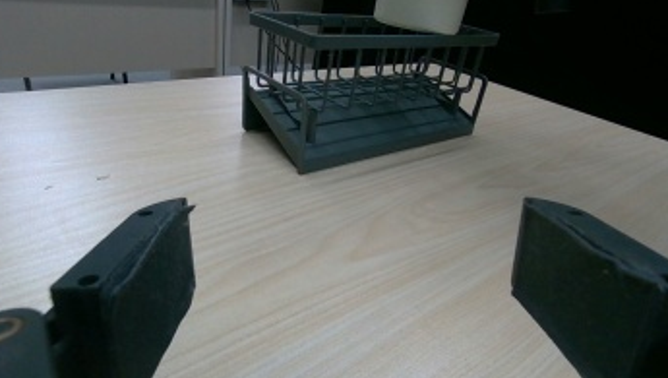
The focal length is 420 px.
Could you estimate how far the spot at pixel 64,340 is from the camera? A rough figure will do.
It's roughly 6cm from the lens.
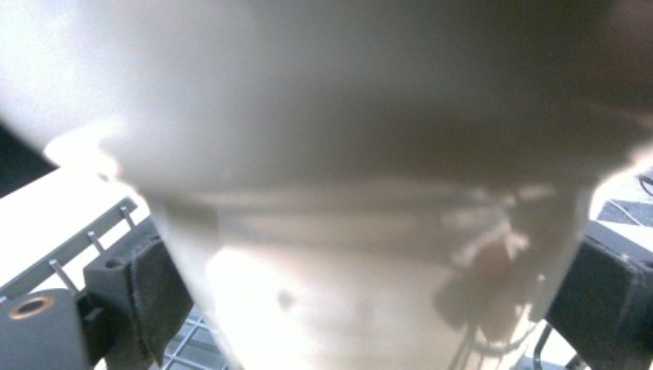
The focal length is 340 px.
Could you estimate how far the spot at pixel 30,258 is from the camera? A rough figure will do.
It's roughly 30cm from the lens.
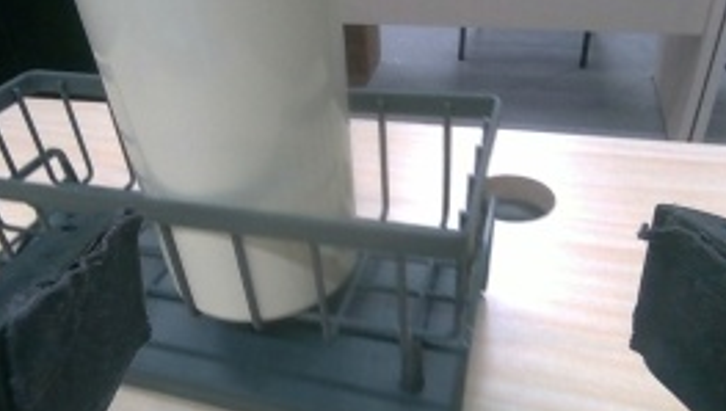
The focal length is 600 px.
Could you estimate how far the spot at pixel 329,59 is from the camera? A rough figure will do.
It's roughly 19cm from the lens.
